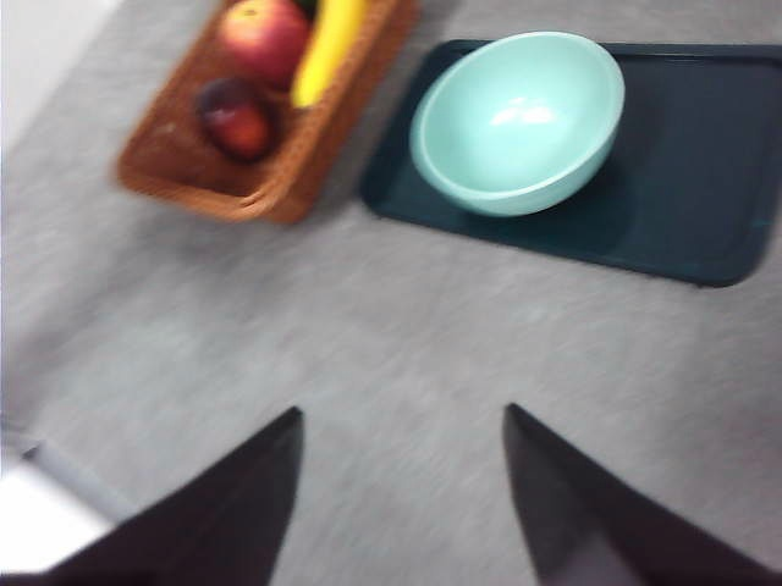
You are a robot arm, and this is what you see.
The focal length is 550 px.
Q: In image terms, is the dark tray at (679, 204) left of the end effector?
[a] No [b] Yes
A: a
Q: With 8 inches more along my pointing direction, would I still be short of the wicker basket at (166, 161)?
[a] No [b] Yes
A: b
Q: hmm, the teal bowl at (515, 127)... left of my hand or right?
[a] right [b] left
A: a
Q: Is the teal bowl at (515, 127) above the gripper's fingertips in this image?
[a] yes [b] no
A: a
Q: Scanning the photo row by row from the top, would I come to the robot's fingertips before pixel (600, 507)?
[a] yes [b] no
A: a
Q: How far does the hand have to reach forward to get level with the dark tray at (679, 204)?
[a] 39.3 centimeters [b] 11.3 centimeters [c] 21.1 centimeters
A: c
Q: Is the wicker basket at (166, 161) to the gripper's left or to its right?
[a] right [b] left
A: b
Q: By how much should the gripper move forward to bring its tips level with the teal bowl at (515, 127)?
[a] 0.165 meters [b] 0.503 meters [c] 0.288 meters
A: c
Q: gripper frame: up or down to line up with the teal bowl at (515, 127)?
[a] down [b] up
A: b
